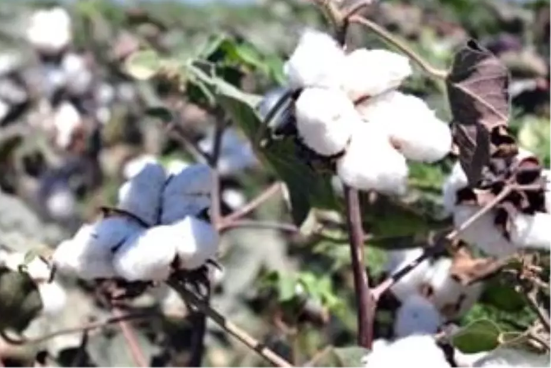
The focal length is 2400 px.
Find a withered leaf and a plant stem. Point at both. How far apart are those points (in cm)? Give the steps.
Withered leaf: pixel (476, 104), depth ~ 103.9 cm
Plant stem: pixel (359, 268), depth ~ 107.0 cm
Gap in the image plane ~ 8.8 cm
Depth gap = 107.0 - 103.9 = 3.1 cm
Distance = sqrt(gap in the image plane**2 + depth gap**2) = sqrt(8.8**2 + 3.1**2) = 9.3 cm
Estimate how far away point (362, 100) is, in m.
1.048
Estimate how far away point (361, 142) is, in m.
1.029
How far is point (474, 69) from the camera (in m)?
1.040
